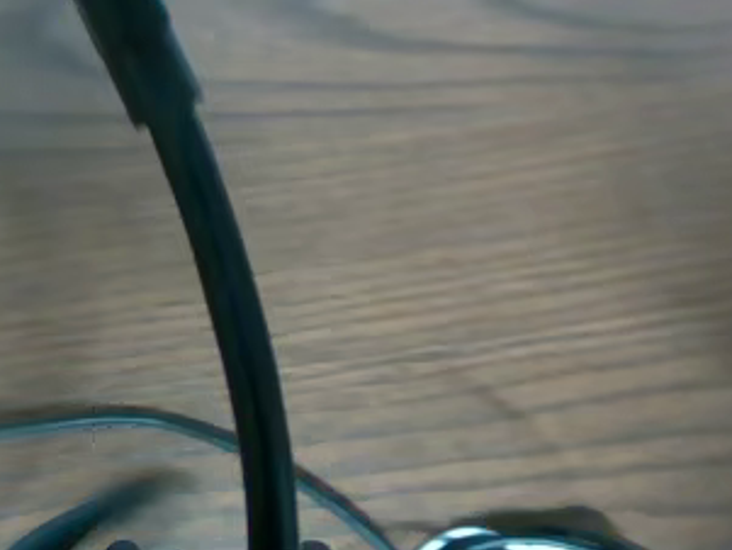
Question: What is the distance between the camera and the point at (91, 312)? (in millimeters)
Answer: 275mm

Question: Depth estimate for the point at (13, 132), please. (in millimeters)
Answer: 283mm

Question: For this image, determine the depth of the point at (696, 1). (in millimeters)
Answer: 398mm

